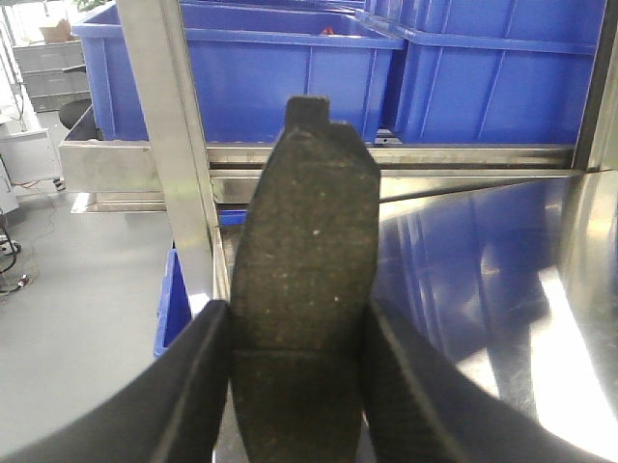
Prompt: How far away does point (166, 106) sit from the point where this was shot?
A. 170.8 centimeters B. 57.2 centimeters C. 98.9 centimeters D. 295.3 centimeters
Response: B

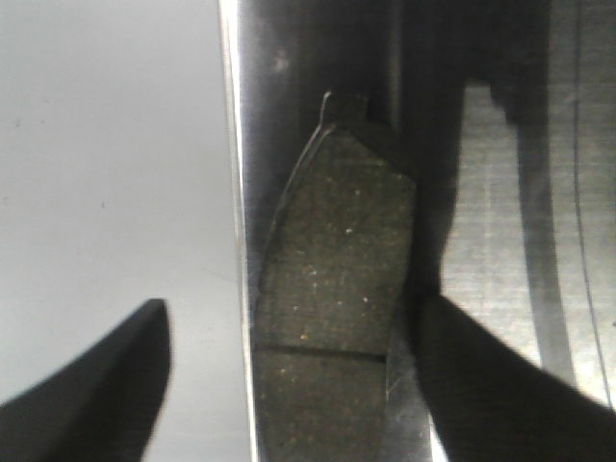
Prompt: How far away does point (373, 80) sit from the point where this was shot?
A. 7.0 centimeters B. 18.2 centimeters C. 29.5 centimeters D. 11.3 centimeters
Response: D

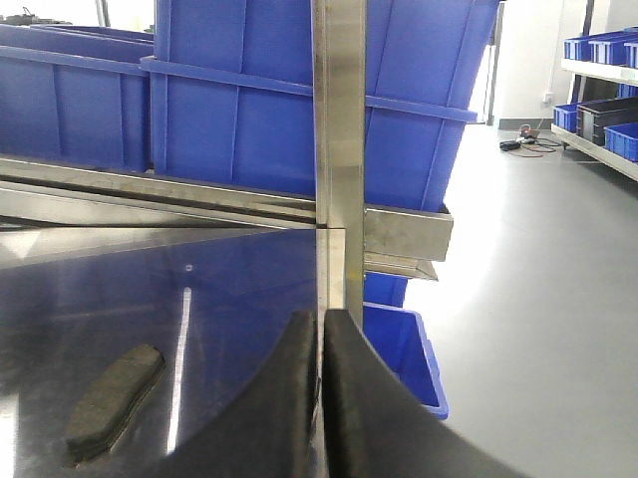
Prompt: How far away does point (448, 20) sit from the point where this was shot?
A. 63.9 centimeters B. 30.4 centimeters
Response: A

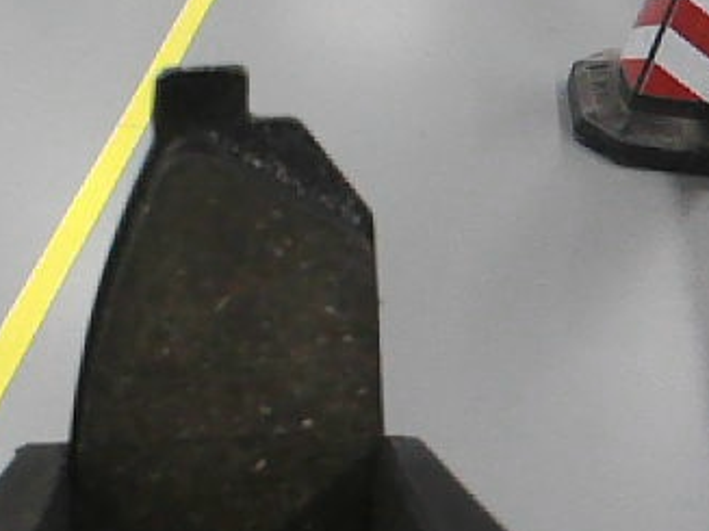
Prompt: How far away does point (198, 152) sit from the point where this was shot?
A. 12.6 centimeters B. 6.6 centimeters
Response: A

